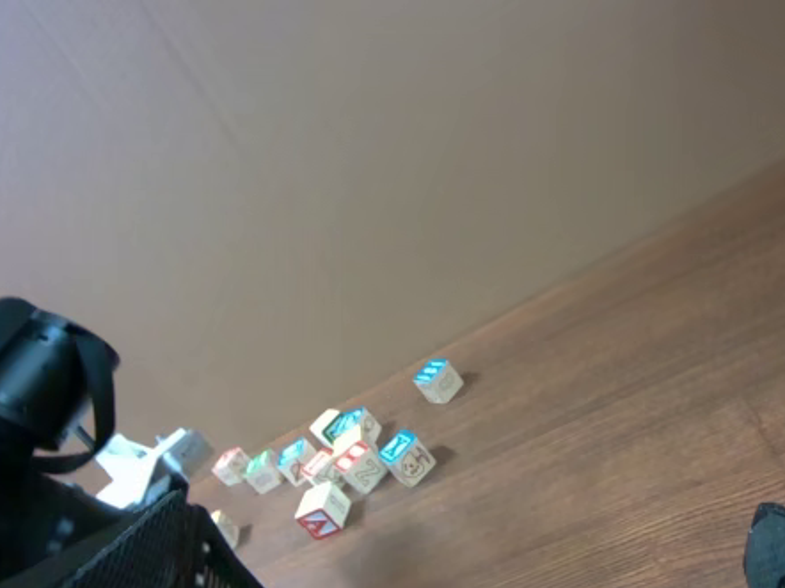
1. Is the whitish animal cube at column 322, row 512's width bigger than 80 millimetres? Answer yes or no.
no
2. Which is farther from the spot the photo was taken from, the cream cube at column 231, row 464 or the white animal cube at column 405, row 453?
the cream cube
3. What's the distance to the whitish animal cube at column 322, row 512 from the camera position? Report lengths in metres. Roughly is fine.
0.47 metres
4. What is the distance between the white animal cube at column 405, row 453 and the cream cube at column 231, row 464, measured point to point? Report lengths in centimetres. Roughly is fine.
31 centimetres
